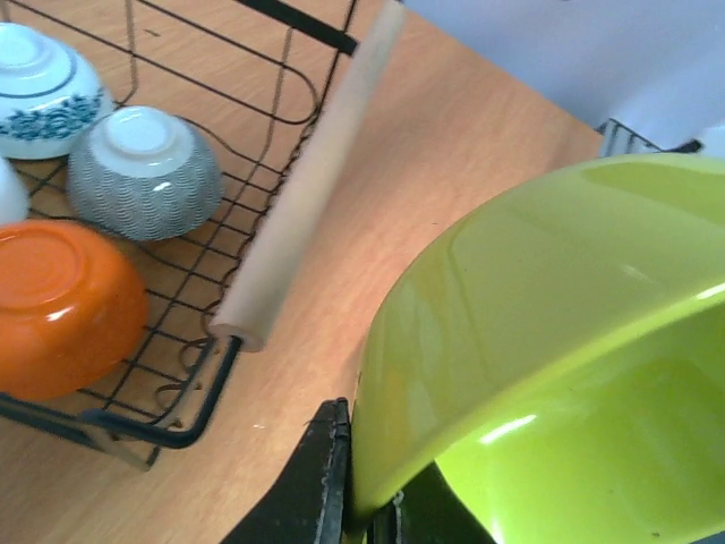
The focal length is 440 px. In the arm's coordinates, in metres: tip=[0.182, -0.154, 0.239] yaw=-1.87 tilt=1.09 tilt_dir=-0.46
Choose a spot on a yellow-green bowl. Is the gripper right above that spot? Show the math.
Yellow-green bowl: pixel (545, 359)
Going straight down, the gripper lands at: (361, 425)
Error right in the image ≈ 0.002 m
Error up in the image ≈ -0.009 m, after correcting for the viewing angle (in raw pixels, the point is above the landing spot)
Image right, in the arm's axes = (cos(yaw), sin(yaw)) = (cos(-1.87), sin(-1.87)) = (-0.295, -0.956)
Image up, in the arm's axes = (-sin(yaw), cos(yaw)) = (0.956, -0.295)
Move = error right × image right + error up × image up = 0.002 × (-0.295, -0.956) + (-0.009) × (0.956, -0.295) = (-0.009, 0.001) m
Target = tip + move = (0.182, -0.154) + (-0.009, 0.001) = (0.173, -0.153) m
Distance to move = √((-0.009)² + 0.001²) = 0.009 m
Lined up (within 0.02 m)? 0.009 < 0.02, so yes
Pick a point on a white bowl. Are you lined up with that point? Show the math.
White bowl: pixel (18, 198)
Going straight down, the gripper lands at: (361, 425)
Error right in the image ≈ -0.195 m
Error up in the image ≈ 0.186 m
Image right, in the arm's axes = (cos(yaw), sin(yaw)) = (cos(-1.87), sin(-1.87)) = (-0.295, -0.956)
Image up, in the arm's axes = (-sin(yaw), cos(yaw)) = (0.956, -0.295)
Move = error right × image right + error up × image up = -0.195 × (-0.295, -0.956) + 0.186 × (0.956, -0.295) = (0.235, 0.132) m
Target = tip + move = (0.182, -0.154) + (0.235, 0.132) = (0.417, -0.022) m
Distance to move = √(0.235² + 0.132²) = 0.270 m
Lined up (within 0.02 m)? 0.270 ≥ 0.02, so no
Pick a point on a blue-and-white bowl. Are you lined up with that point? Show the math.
Blue-and-white bowl: pixel (144, 175)
Going straight down, the gripper lands at: (361, 425)
Error right in the image ≈ -0.116 m
Error up in the image ≈ 0.205 m
Image right, in the arm's axes = (cos(yaw), sin(yaw)) = (cos(-1.87), sin(-1.87)) = (-0.295, -0.956)
Image up, in the arm's axes = (-sin(yaw), cos(yaw)) = (0.956, -0.295)
Move = error right × image right + error up × image up = -0.116 × (-0.295, -0.956) + 0.205 × (0.956, -0.295) = (0.230, 0.050) m
Target = tip + move = (0.182, -0.154) + (0.230, 0.050) = (0.412, -0.104) m
Distance to move = √(0.230² + 0.050²) = 0.235 m
Lined up (within 0.02 m)? 0.235 ≥ 0.02, so no
